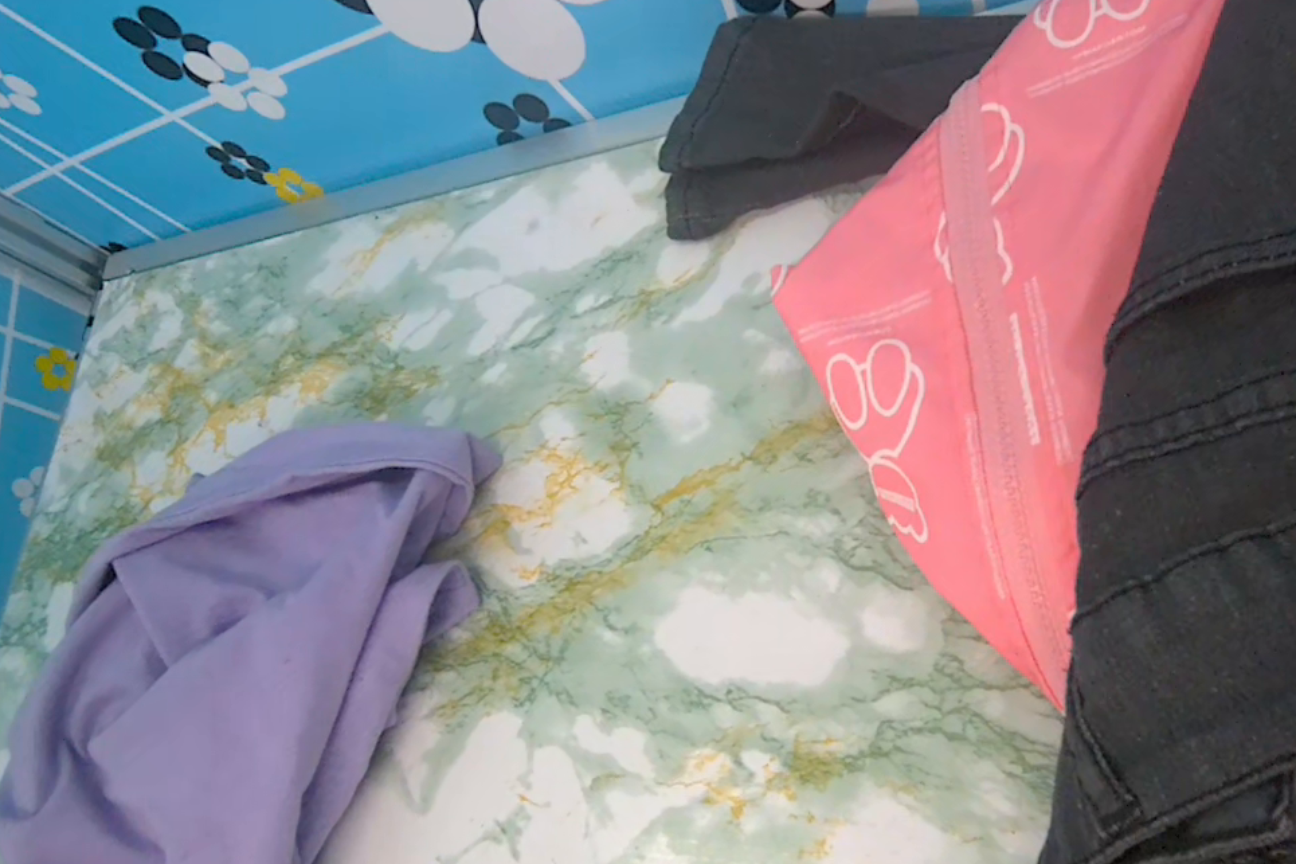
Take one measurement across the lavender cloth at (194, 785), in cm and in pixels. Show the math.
Physical size ≈ 14.6 cm
Endpoints: (23, 705), (321, 845)
Size in pixels = √((321 - 23)² + (845 - 705)²) = 329 px
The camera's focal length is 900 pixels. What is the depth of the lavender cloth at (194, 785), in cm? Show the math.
Distance from the camera = focal length · physical size / size in pixels = 900 · 14.6 / 329 = 39.9 cm
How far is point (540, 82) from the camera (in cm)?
50.2
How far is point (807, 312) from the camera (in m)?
0.333
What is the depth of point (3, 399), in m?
0.680
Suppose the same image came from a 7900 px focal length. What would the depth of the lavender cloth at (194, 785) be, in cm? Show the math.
Distance from the camera = focal length · physical size / size in pixels = 7900 · 14.6 / 329 = 350.6 cm
